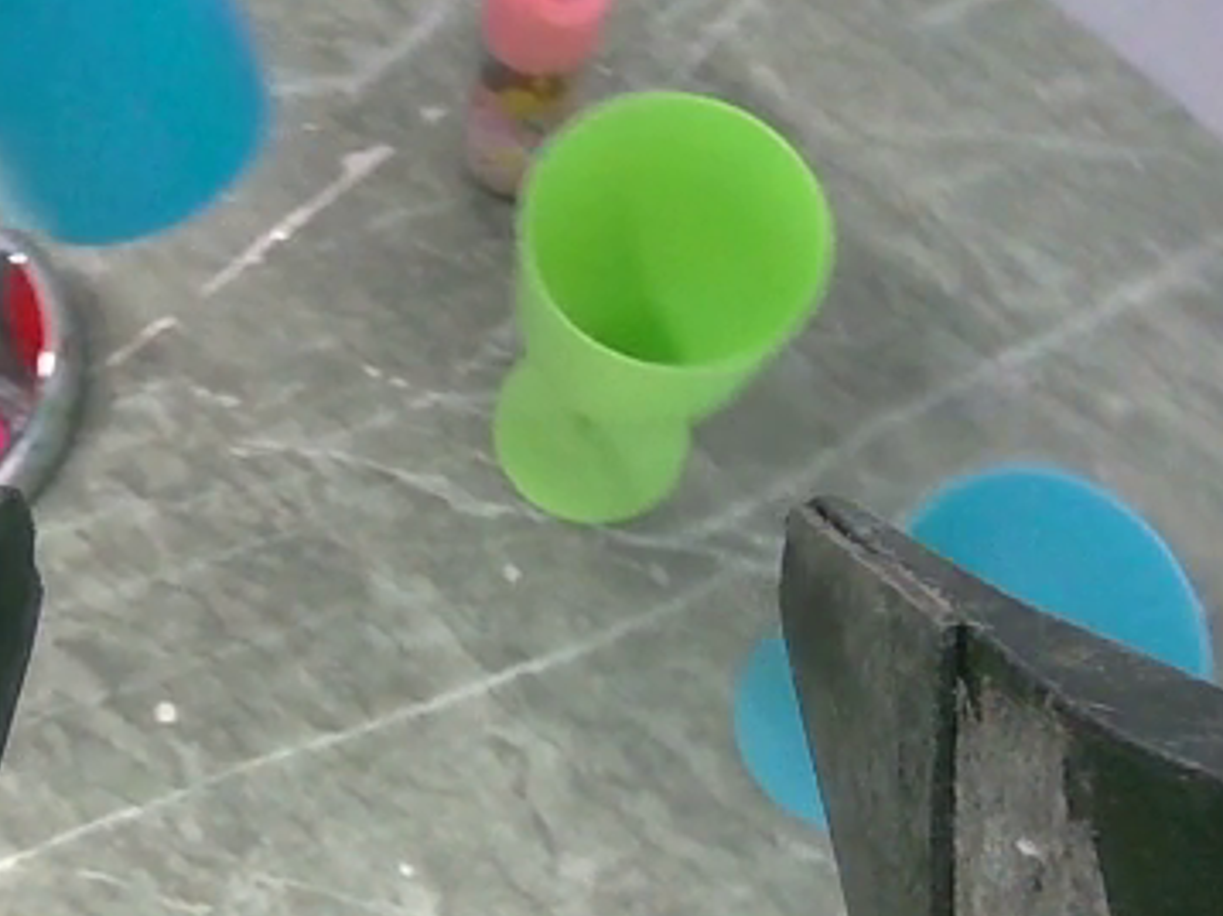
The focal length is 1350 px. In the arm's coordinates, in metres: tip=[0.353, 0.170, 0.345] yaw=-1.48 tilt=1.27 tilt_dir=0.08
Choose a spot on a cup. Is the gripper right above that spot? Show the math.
Cup: pixel (674, 220)
Going straight down, the gripper lands at: (415, 777)
Gap right in the picture: about 0.074 m
Gap up in the picture: about 0.151 m
Picture right, in the arm's axes = (cos(yaw), sin(yaw)) = (cos(-1.48), sin(-1.48)) = (0.091, -0.996)
Picture up, in the arm's axes = (-sin(yaw), cos(yaw)) = (0.996, 0.091)
Move = gap right * picture right + gap up * picture up = 0.074 * (0.091, -0.996) + 0.151 * (0.996, 0.091) = (0.157, -0.060) m
Target = tip + move = (0.353, 0.170) + (0.157, -0.060) = (0.510, 0.110) m
Distance to move = sqrt(0.157^2 + (-0.060)^2) = 0.168 m
Lined up (within 0.02 m)? 0.168 >= 0.02, so no
